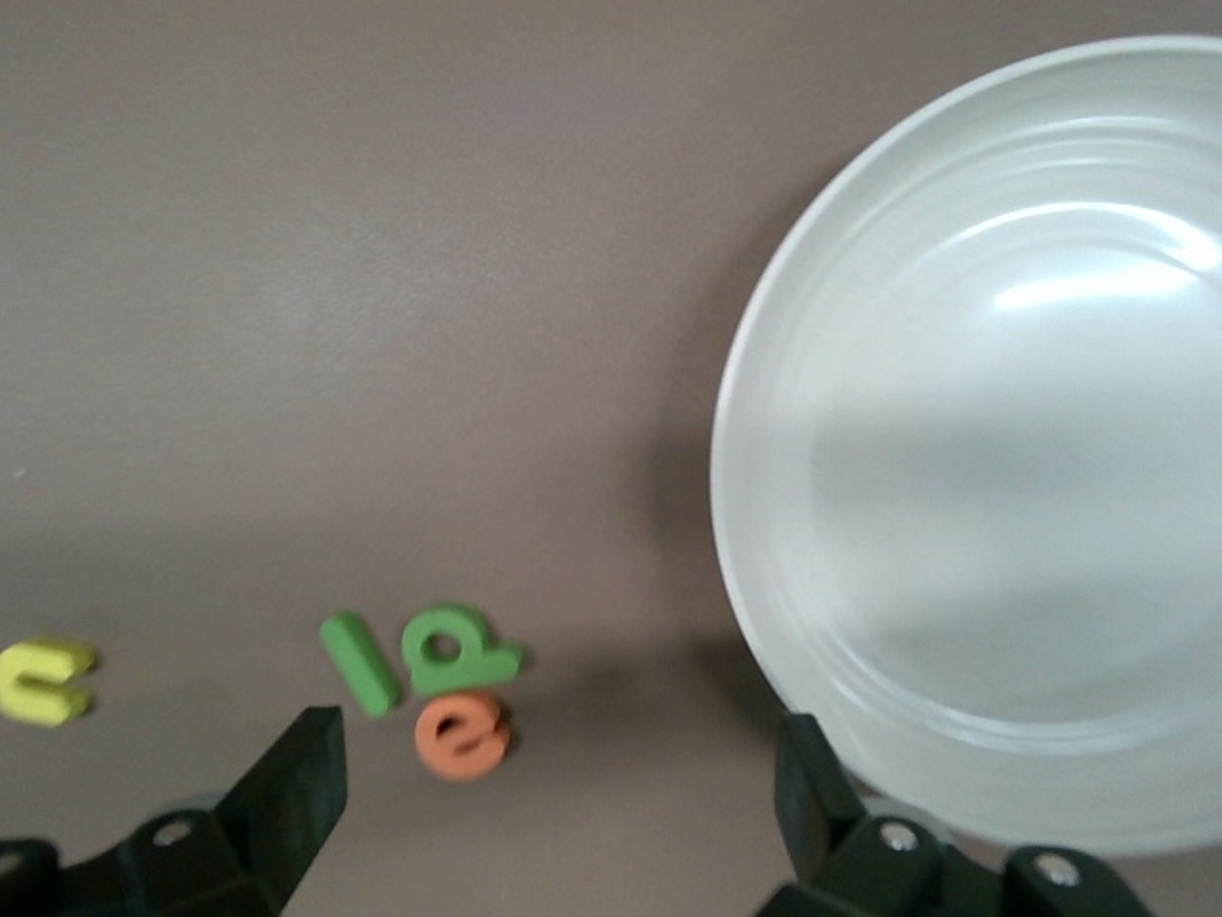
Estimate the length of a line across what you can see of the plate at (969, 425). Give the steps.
Actual size ≈ 19.3 cm
Opposite edges: (967, 85), (967, 830)
Size in the image = 830 − 85 = 745 px
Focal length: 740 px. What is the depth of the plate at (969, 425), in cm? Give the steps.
Depth = focal length × actual size / size in the image = 740 × 19.3 / 745 = 19.2 cm
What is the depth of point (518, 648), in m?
0.219
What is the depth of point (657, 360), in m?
0.206
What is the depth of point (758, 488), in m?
0.193
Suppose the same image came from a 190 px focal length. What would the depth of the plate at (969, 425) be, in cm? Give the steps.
Depth = focal length × actual size / size in the image = 190 × 19.3 / 745 = 4.9 cm
